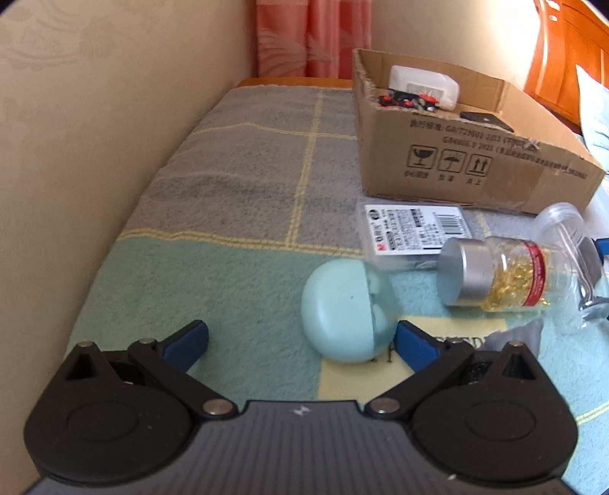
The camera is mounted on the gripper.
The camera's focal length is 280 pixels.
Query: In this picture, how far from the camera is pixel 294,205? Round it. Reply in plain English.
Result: 8 inches, roughly.
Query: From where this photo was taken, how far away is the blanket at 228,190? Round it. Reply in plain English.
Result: Around 9 inches.
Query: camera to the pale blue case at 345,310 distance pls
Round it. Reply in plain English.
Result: The pale blue case at 345,310 sits about 5 inches away.
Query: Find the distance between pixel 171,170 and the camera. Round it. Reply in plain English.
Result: Somewhere near 9 inches.
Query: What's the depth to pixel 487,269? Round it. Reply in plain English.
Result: Somewhere near 5 inches.
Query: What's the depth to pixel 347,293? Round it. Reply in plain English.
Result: Roughly 5 inches.
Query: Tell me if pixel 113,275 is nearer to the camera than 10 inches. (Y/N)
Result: Y
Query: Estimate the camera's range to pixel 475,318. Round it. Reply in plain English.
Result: The camera is 6 inches from pixel 475,318.
